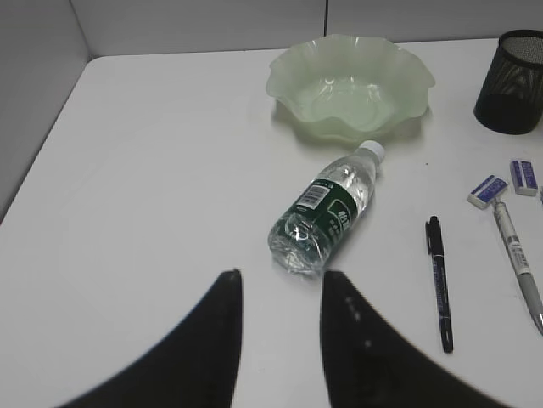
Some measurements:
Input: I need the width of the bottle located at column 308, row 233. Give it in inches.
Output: approximately 2.2 in
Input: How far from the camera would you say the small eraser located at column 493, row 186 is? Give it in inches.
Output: approximately 18.1 in
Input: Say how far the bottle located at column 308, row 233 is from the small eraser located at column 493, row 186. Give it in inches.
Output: approximately 9.1 in
